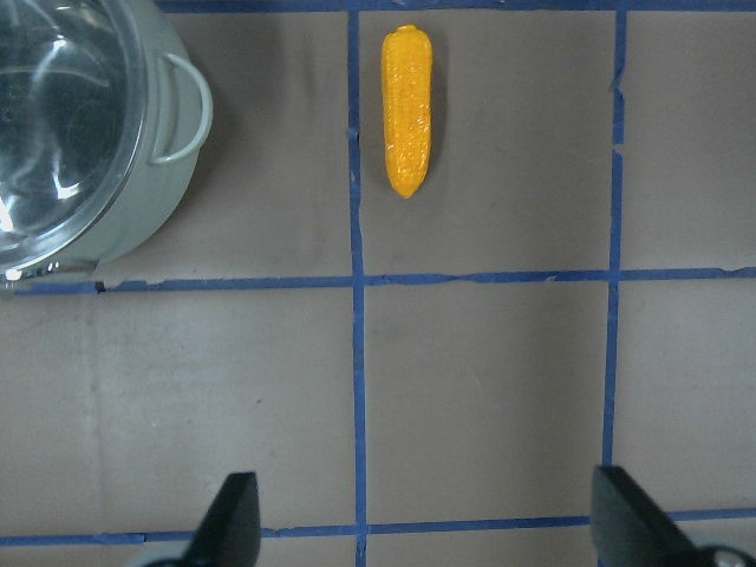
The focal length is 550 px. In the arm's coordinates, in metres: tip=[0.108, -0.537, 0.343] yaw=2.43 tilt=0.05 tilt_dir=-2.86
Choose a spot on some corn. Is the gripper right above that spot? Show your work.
Corn: at (408, 53)
Where the gripper would land: (385, 328)
Error right in the picture ~ 0.022 m
Error up in the picture ~ 0.229 m
Picture right, in the arm's axes = (cos(yaw), sin(yaw)) = (cos(2.43), sin(2.43)) = (-0.757, 0.653)
Picture up, in the arm's axes = (-sin(yaw), cos(yaw)) = (-0.653, -0.757)
Move = error right * picture right + error up * picture up = 0.022 * (-0.757, 0.653) + 0.229 * (-0.653, -0.757) = (-0.166, -0.159) m
Goal = tip + move = (0.108, -0.537) + (-0.166, -0.159) = (-0.058, -0.696) m
Length of the move = sqrt((-0.166)**2 + (-0.159)**2) = 0.230 m
Lined up (within 0.02 m)? 0.230 >= 0.02, so no
